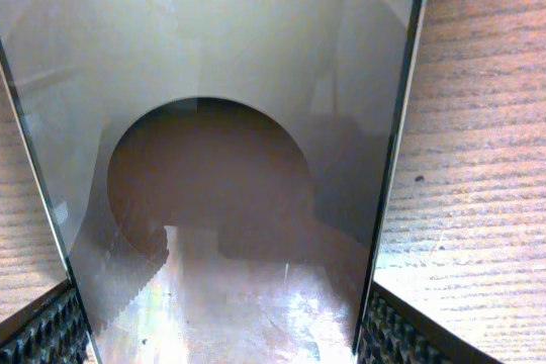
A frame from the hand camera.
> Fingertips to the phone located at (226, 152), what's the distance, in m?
0.048 m
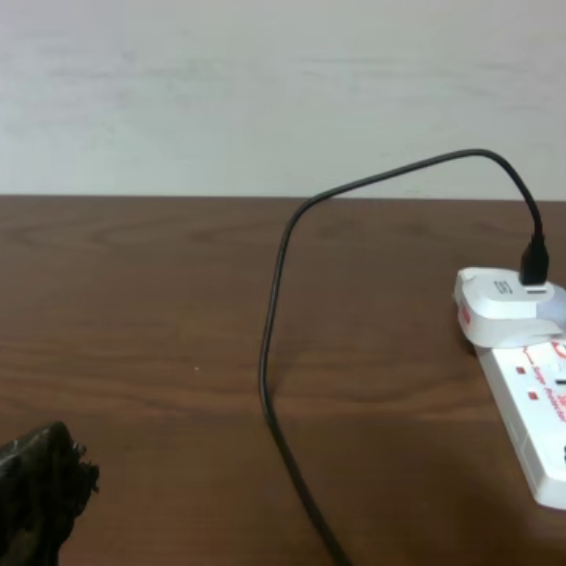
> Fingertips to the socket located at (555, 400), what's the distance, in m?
0.249 m
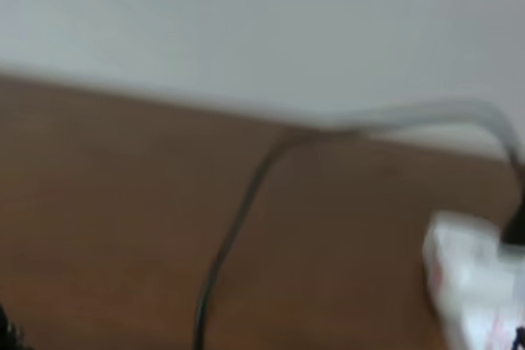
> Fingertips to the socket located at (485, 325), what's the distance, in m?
0.274 m
